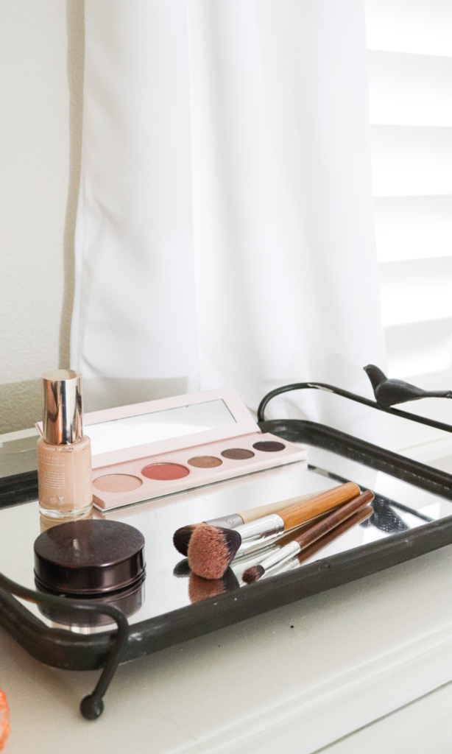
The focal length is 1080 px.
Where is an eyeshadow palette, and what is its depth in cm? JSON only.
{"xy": [179, 446], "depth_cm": 93.1}
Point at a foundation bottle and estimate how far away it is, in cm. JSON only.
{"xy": [64, 449], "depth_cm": 77.8}
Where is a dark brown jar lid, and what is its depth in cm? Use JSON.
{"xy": [89, 557], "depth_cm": 69.7}
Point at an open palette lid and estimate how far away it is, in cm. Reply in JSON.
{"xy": [166, 425], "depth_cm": 93.4}
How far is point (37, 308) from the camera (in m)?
1.053
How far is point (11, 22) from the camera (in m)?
0.973
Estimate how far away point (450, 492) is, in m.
0.873
